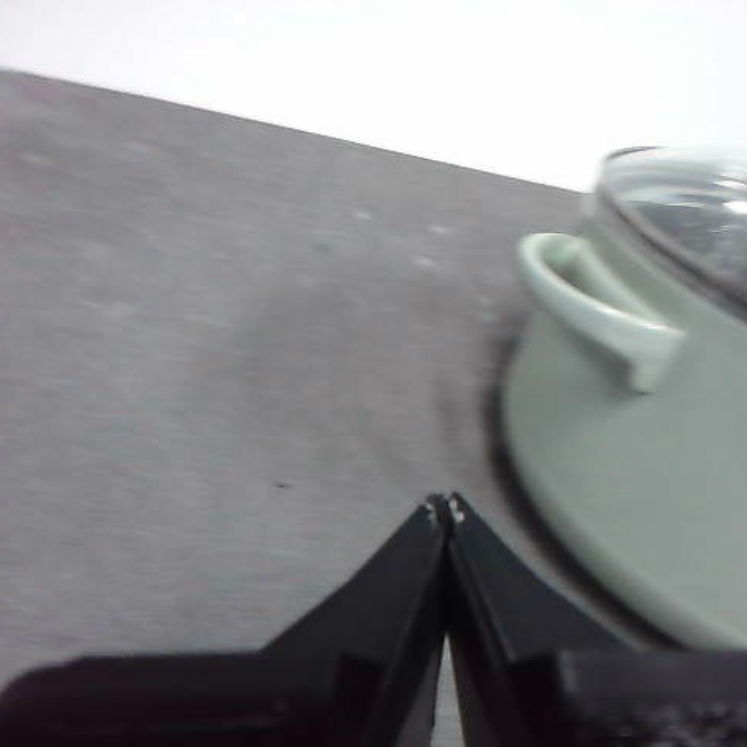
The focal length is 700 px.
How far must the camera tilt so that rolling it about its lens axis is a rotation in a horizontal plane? 57 degrees
